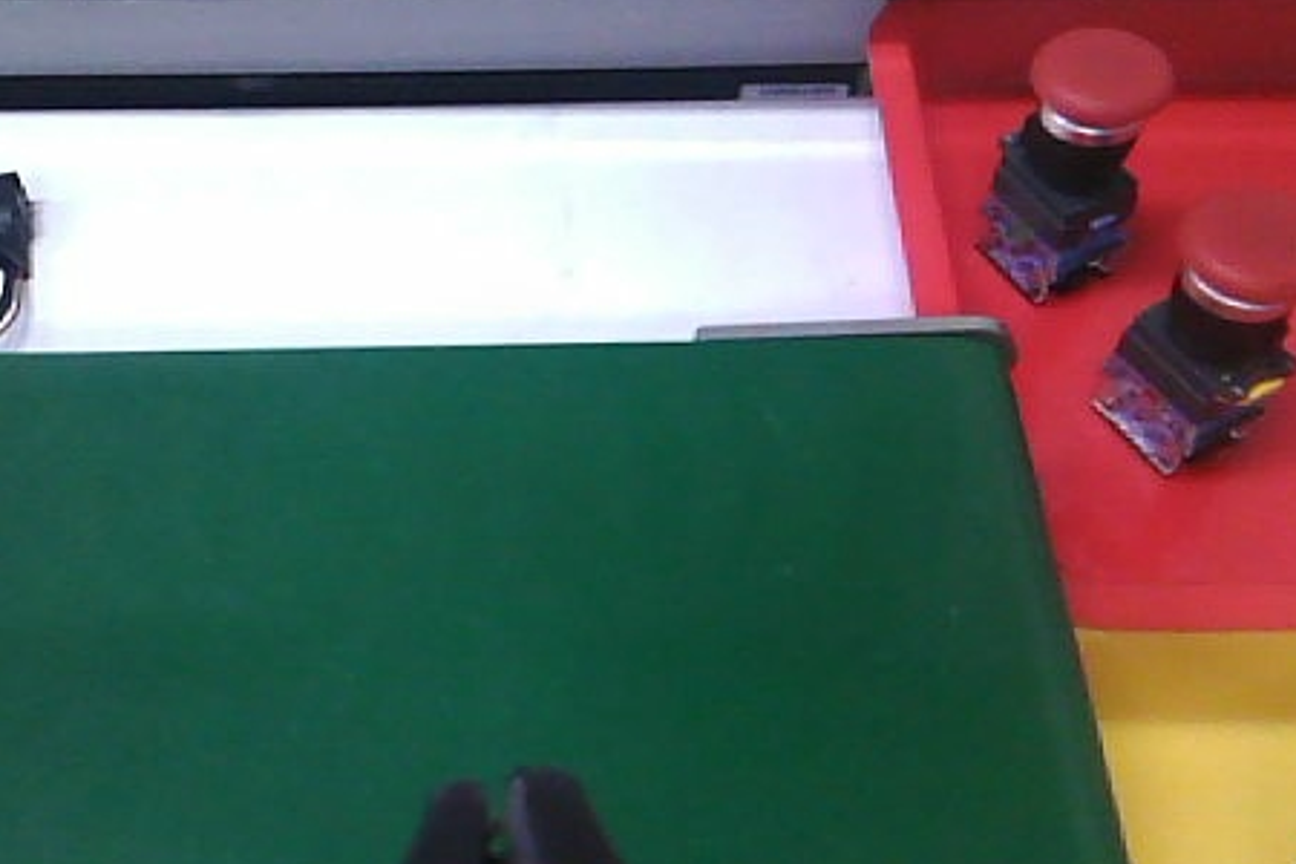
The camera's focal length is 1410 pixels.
For the dark red mushroom-head push button at (1064, 191), the width is 0.040m.
In this image, the depth of the dark red mushroom-head push button at (1064, 191) is roughly 0.417m.
The red button cap at (1101, 76) lies at roughly 0.391m from the camera.
